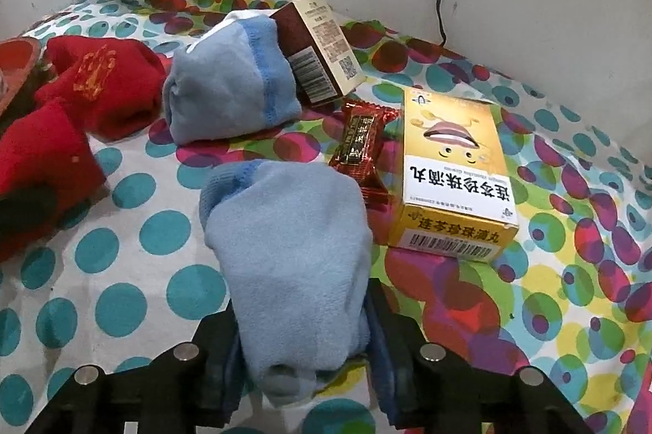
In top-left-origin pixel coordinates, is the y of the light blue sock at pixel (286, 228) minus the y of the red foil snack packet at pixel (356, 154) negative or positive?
positive

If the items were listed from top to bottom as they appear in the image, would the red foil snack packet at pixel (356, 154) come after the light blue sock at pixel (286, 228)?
no

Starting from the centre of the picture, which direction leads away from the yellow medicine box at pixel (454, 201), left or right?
left

